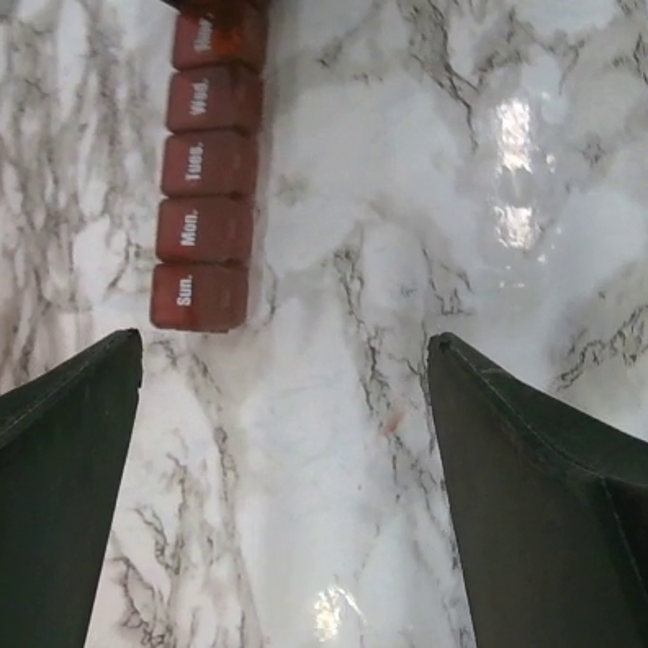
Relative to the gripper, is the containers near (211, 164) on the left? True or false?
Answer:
True
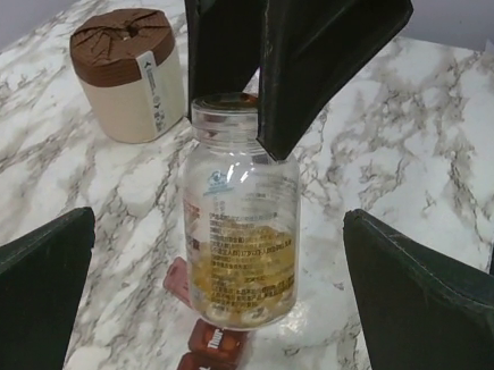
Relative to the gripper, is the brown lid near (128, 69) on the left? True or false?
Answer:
True
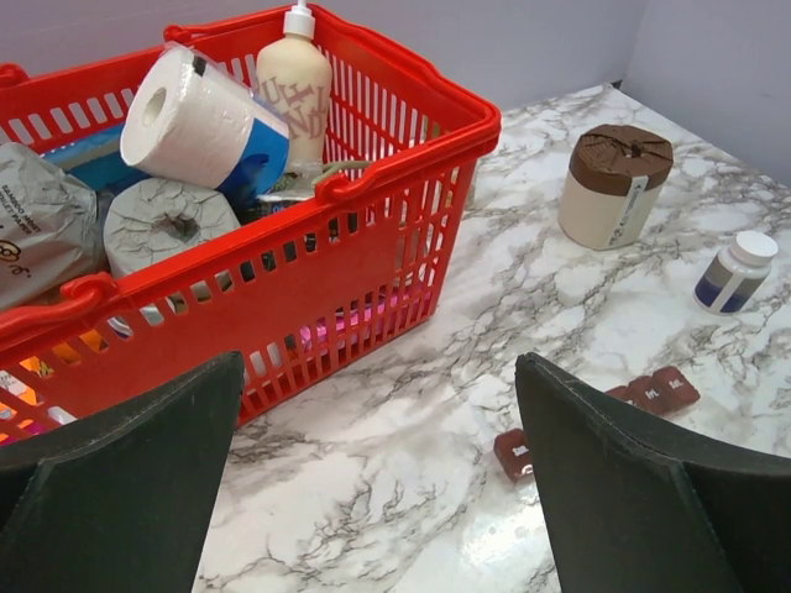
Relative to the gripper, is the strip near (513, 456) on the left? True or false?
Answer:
False
